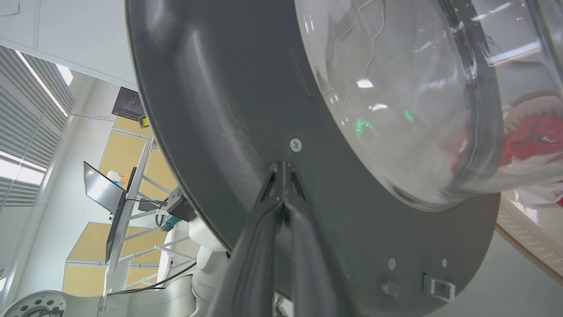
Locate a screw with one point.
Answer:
(295,145)

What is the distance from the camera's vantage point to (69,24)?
30.22 inches

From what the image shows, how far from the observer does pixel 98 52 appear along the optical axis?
33.40 inches

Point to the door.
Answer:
(211,110)

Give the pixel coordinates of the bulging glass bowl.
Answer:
(396, 97)

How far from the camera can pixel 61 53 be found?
0.825 meters

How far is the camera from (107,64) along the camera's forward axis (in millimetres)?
883

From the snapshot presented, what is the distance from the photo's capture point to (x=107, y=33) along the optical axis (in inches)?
31.50

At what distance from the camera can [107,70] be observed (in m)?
0.899

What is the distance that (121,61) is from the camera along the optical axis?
0.883 metres
